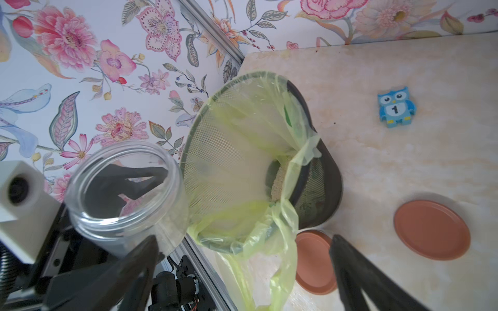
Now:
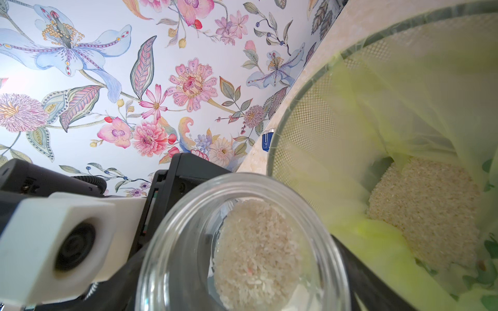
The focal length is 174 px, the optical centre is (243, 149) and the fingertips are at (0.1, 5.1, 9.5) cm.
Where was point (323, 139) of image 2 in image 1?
[221, 152]
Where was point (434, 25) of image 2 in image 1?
[242, 83]
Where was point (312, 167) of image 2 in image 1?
[216, 172]
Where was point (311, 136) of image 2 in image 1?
[212, 151]
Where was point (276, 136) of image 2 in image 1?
[183, 155]
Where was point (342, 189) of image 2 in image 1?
[247, 187]
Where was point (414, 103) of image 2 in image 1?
[261, 121]
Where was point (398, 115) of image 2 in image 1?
[259, 129]
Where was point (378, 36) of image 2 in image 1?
[225, 88]
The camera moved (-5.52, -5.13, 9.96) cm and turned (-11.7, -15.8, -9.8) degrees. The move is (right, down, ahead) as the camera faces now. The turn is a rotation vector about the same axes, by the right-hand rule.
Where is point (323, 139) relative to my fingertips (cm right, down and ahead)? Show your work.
Match in image 1: (221, 152)
Lens distortion: small
Without the rotation = (221, 152) rotated by (11.7, 15.8, 9.8) degrees = (272, 116)
Parallax in x = 272 - 323 = -51 px
Pixels from centre = 272 - 243 = 29 px
Depth = (focal length * move right - pixels from centre * move ahead) / parallax = (174 * (-5.52) - 29 * 9.96) / (-51) = (-960.48 - 288.84) / (-51) = -1249.32 / (-51) = 24.5 cm
Right of the camera = (x - centre x) * depth / focal length = (323 - 243) * 24.5 / 174 = 11.3 cm
Down from the camera = (y - centre y) * depth / focal length = (139 - 149) * 24.5 / 174 = -1.4 cm
Offset = (right, down, depth) - fingertips = (11.3, -1.4, 24.5) - (0.1, 5.1, 9.5) = (11.2, -6.5, 15.0) cm
Between the fingers? no
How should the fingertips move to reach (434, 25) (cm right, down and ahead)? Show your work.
Match in image 1: (242, 83)
Lens distortion: small
Without the rotation = (242, 83) rotated by (11.7, 15.8, 9.8) degrees = (311, 39)
Parallax in x = 311 - 434 = -123 px
Pixels from centre = 311 - 243 = 68 px
Depth = (focal length * move right - pixels from centre * move ahead) / parallax = (174 * (-5.52) - 68 * 9.96) / (-123) = (-960.48 - 677.28) / (-123) = -1637.76 / (-123) = 13.3 cm
Right of the camera: about 14.7 cm
Down from the camera: about -8.8 cm
Offset = (right, down, depth) - fingertips = (14.7, -8.8, 13.3) - (0.1, 5.1, 9.5) = (14.6, -13.9, 3.8) cm
Between the fingers? no
